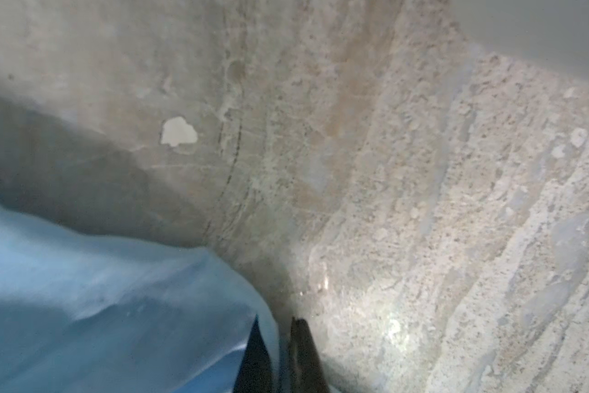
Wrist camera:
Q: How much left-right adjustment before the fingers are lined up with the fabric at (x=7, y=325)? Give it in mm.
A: Left by 71 mm
